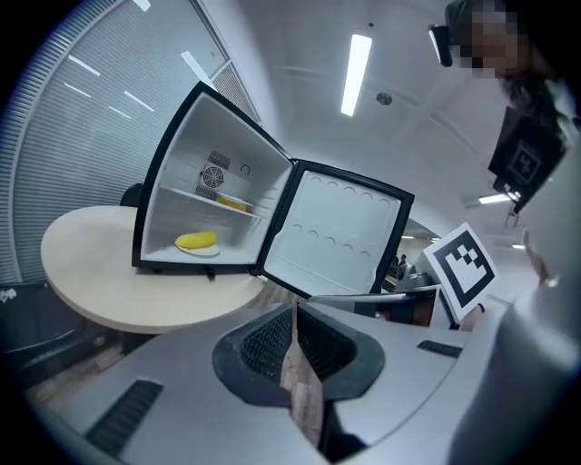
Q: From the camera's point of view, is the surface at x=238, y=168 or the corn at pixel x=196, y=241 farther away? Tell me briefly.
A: The surface at x=238, y=168, I'd say.
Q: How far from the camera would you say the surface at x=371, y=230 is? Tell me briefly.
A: Close to 0.385 metres.
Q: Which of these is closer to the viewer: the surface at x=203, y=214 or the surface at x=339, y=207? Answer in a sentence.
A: The nearer one is the surface at x=339, y=207.
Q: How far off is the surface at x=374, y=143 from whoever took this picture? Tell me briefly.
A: Estimated at 2.258 metres.
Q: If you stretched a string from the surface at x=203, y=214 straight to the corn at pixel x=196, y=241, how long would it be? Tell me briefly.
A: Roughly 0.161 metres.
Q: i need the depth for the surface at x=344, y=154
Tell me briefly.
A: Roughly 2.596 metres.
